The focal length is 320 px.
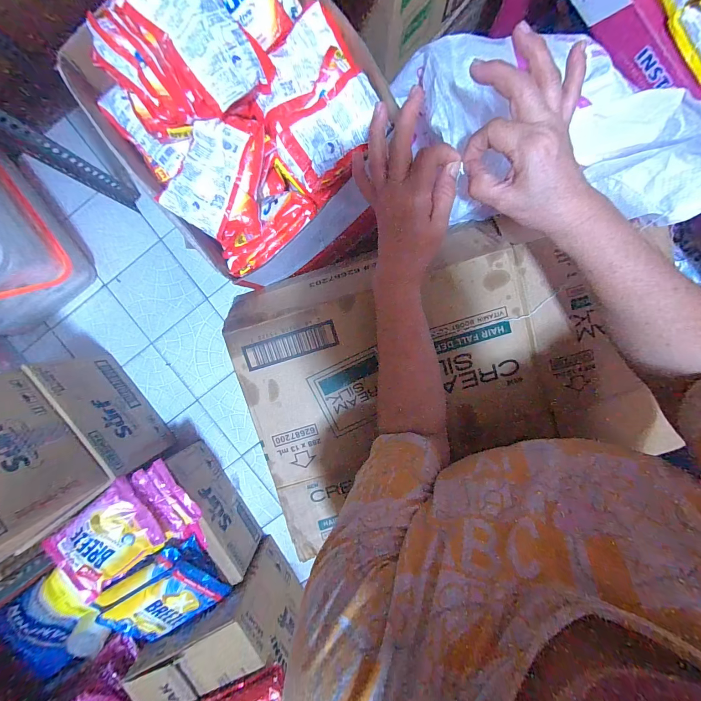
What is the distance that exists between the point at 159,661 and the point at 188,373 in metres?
0.64

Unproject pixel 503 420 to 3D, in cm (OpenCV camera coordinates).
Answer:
(20.5, 9.3, 42.7)

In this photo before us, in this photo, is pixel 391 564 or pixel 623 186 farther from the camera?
pixel 623 186

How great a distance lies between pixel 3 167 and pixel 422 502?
3.667 ft

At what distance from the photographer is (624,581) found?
0.19m

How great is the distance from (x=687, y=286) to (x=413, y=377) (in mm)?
243

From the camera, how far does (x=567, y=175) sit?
10.13 inches

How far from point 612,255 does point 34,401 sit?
3.104 ft

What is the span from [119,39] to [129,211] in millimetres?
577

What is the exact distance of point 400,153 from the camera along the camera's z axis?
285 mm

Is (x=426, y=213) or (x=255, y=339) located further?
(x=255, y=339)

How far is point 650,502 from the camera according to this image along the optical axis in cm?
21.9

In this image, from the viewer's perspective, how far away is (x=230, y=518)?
0.83m

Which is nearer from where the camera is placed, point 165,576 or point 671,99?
point 671,99

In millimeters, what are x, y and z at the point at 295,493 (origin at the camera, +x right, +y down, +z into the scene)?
(-76, 197, 441)

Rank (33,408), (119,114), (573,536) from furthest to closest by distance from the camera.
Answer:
(33,408)
(119,114)
(573,536)

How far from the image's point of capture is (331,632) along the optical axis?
0.19 meters

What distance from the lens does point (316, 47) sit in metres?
0.37

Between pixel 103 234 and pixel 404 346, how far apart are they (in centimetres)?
93.4

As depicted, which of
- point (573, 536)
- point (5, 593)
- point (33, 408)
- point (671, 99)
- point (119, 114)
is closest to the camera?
point (573, 536)

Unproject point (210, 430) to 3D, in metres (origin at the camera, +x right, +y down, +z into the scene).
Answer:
(-0.396, 0.226, 0.905)

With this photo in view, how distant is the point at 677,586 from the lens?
0.570 ft

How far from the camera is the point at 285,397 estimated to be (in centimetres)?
42.8
